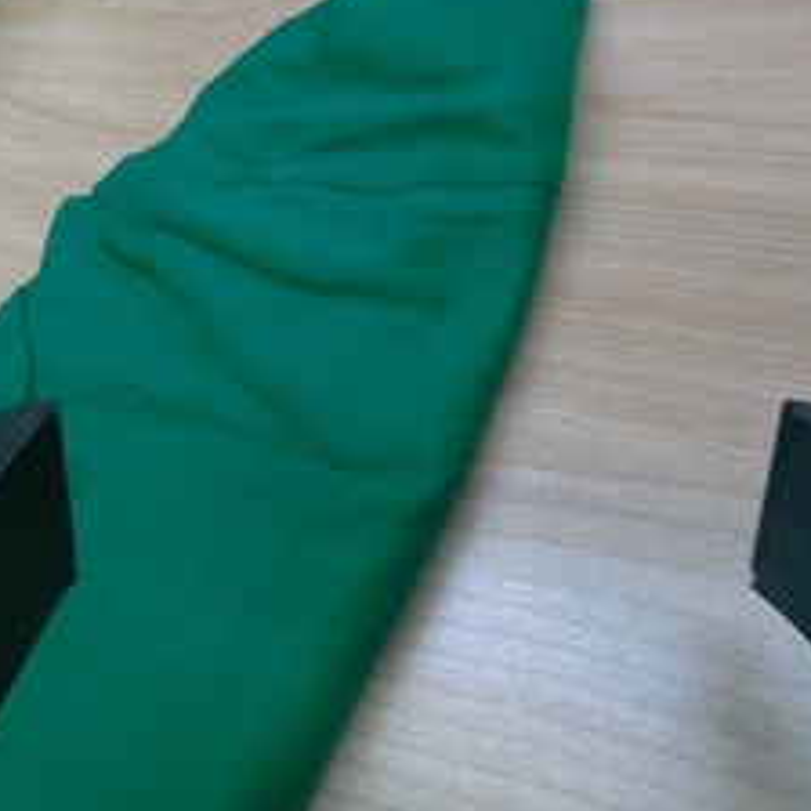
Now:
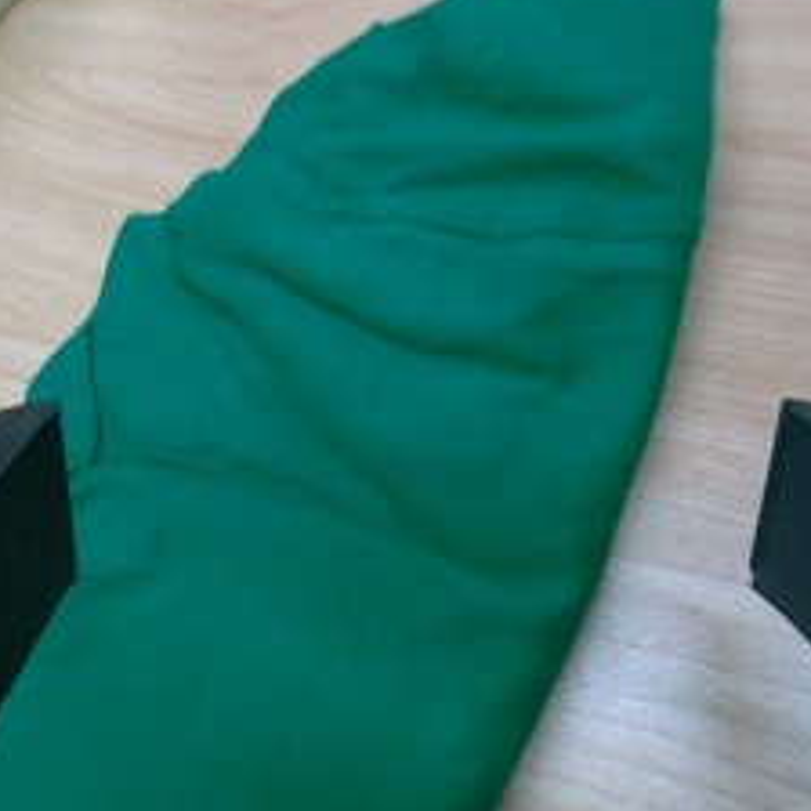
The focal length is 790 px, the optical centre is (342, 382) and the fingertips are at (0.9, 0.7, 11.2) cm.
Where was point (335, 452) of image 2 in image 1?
[236, 382]
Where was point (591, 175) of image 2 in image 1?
[464, 134]
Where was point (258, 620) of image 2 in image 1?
[164, 525]
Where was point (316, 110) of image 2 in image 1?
[230, 94]
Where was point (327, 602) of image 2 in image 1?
[224, 506]
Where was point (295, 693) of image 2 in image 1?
[193, 582]
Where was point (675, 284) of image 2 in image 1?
[535, 223]
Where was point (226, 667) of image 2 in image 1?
[135, 567]
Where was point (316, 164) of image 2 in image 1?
[227, 139]
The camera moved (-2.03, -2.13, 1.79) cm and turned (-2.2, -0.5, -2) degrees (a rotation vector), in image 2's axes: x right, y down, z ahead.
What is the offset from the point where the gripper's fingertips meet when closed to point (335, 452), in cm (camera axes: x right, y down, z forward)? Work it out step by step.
Same point in image 1: (236, 382)
Lens distortion: small
Corrected for the turn = (236, 382) rotated by (2.2, 0.5, 2) degrees = (244, 348)
Parallax in y = 348 - 452 = -104 px
Pixels from centre = 348 - 382 = -34 px
Depth = (focal length × move down - pixels from centre × move ahead) / parallax = (790 × (-2.13) - (-34) × 1.79) / (-104) = (-1682.7 - (-60.86)) / (-104) = -1621.84 / (-104) = 15.6 cm
Right of the camera = (x - centre x) × depth / focal length = (335 - 342) × 15.6 / 790 = -0.1 cm
Down from the camera = (y - centre y) × depth / focal length = (452 - 382) × 15.6 / 790 = 1.4 cm
Offset = (right, down, depth) - fingertips = (-0.1, 1.4, 15.6) - (0.9, 0.7, 11.2) = (-1.0, 0.7, 4.4) cm
Between the fingers? no
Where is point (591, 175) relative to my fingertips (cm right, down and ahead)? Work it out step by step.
Same point in image 1: (464, 134)
Lens distortion: small
Corrected for the turn = (464, 134) rotated by (2.2, 0.5, 2) degrees = (482, 104)
Parallax in x = 482 - 591 = -109 px
Pixels from centre = 482 - 342 = 140 px
Depth = (focal length × move right - pixels from centre × move ahead) / parallax = (790 × (-2.03) - 140 × 1.79) / (-109) = (-1603.7 - 250.6) / (-109) = -1854.3 / (-109) = 17.0 cm
Right of the camera = (x - centre x) × depth / focal length = (591 - 342) × 17.0 / 790 = 5.4 cm
Down from the camera = (y - centre y) × depth / focal length = (175 - 382) × 17.0 / 790 = -4.5 cm
Offset = (right, down, depth) - fingertips = (5.4, -4.5, 17.0) - (0.9, 0.7, 11.2) = (4.5, -5.2, 5.8) cm
Between the fingers? no
